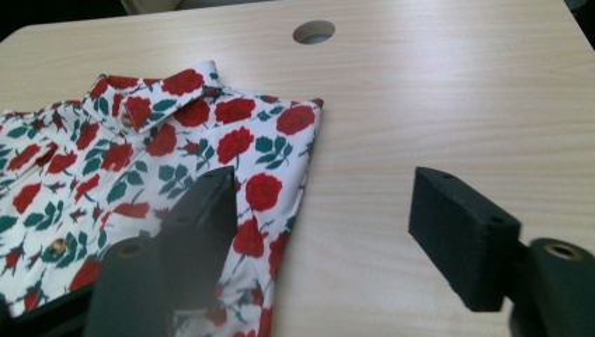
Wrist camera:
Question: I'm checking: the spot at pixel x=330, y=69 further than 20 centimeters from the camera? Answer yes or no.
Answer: yes

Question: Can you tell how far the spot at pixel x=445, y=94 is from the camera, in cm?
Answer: around 25.9 centimeters

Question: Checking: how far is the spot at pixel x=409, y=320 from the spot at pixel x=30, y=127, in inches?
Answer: around 16.5 inches

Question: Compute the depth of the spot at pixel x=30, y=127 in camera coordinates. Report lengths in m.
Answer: around 0.338 meters

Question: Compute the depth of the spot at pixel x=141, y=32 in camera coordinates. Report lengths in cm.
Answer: around 43.7 centimeters

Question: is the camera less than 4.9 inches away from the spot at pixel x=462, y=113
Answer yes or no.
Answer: no

